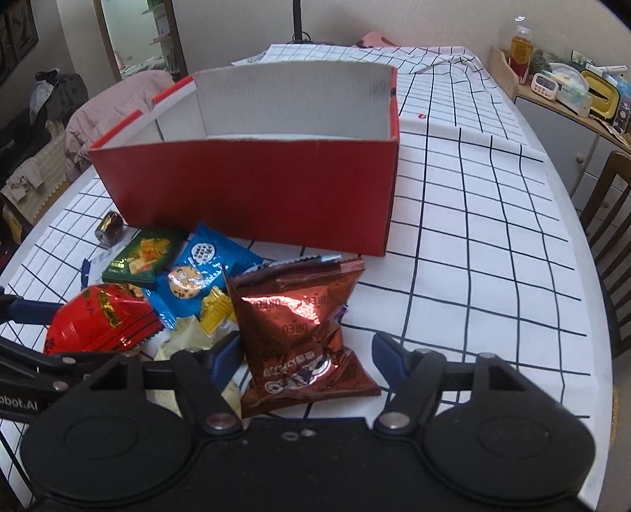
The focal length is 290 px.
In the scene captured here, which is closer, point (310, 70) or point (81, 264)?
point (81, 264)

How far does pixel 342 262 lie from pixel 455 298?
112 mm

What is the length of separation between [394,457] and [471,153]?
403 mm

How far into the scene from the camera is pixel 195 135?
0.376 metres

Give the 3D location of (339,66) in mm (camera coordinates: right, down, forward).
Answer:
(36, -240, 291)

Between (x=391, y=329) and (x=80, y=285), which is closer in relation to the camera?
(x=391, y=329)

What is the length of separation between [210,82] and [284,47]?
1.884 feet

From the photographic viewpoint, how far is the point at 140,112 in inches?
10.13

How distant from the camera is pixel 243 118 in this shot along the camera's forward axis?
14.64 inches

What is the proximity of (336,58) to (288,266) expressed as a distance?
0.774 metres

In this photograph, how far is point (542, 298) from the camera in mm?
198

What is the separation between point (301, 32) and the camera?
71.0 centimetres

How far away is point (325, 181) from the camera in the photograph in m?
0.184

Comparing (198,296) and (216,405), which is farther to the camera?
(198,296)

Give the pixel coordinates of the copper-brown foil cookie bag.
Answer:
[304, 335]

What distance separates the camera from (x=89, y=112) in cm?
77.5

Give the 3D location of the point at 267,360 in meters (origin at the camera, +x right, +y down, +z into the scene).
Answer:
(-0.020, 0.044, 0.135)

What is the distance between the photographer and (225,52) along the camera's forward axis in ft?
3.135
